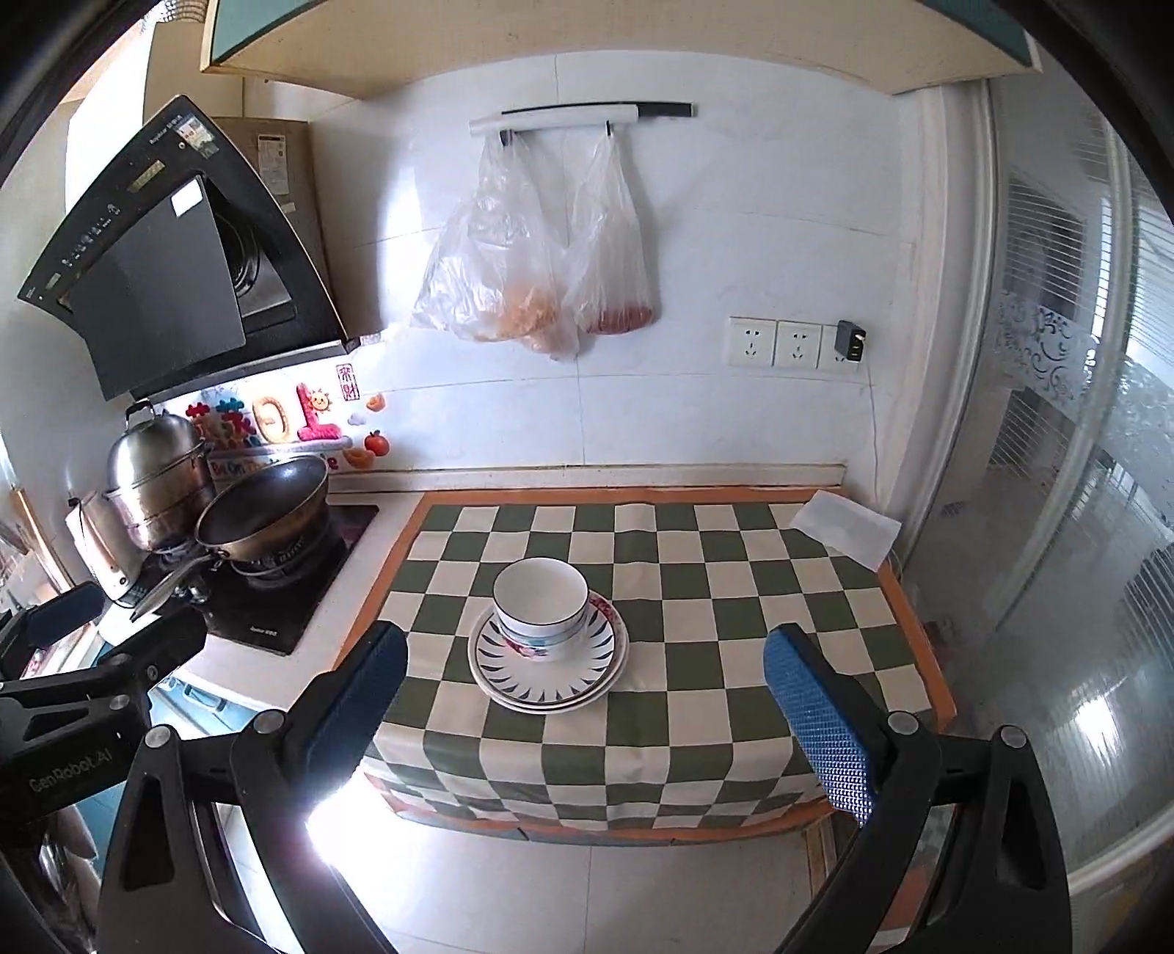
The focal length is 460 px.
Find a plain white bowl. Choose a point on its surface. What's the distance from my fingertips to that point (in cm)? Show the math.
Where the fingertips would meet: pixel (588, 629), depth ~ 12.9 cm
Plain white bowl: pixel (540, 594), depth ~ 52.3 cm
Ahead = object depth - fingertip depth = 52.3 - 12.9 = 39.4 cm
Right of the fingertips ~ -5.3 cm
Down from the fingertips ~ 6.9 cm
Total distance = sqrt(ahead**2 + right**2 + down**2) = sqrt(39.4**2 + (-5.3)**2 + 6.9**2) = 40.3 cm
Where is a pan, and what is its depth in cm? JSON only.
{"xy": [271, 505], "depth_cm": 80.2}
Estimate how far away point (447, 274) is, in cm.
57.6
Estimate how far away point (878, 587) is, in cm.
62.4
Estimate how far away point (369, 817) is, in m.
0.999
